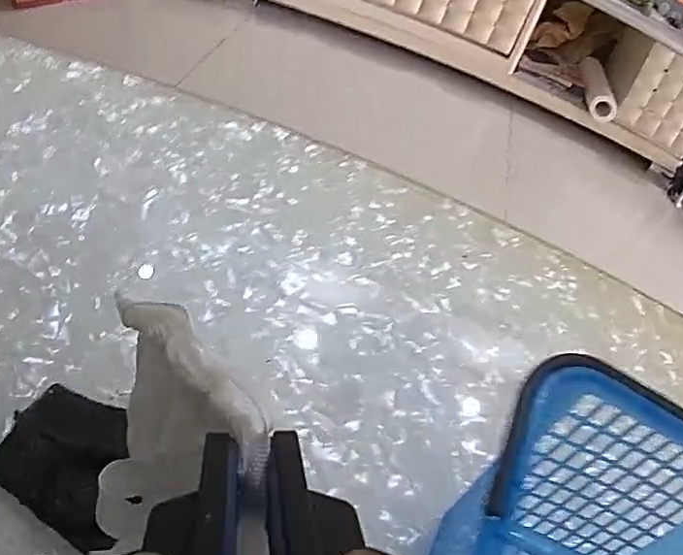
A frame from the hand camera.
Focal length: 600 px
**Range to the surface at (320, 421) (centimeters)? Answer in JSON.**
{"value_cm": 32.9}

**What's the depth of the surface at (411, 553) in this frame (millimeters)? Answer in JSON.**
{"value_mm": 291}

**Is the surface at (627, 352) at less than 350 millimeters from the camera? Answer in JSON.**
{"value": false}

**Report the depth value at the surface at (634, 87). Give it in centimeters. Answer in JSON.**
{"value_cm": 147.0}

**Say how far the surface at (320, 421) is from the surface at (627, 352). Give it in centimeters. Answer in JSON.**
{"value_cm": 27.0}

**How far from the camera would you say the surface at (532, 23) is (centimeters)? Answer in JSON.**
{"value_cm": 142.3}

